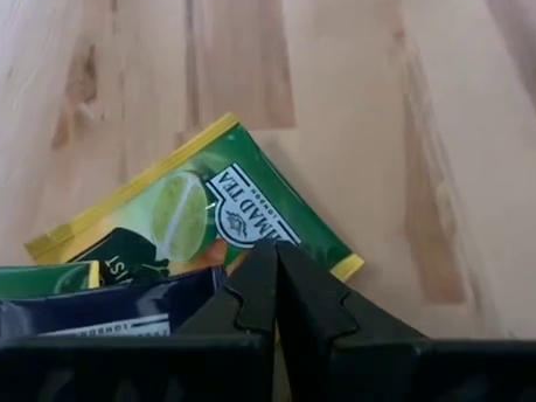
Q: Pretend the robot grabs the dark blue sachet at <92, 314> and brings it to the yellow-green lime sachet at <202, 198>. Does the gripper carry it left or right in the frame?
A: right
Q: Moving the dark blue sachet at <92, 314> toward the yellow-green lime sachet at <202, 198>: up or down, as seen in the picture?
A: up
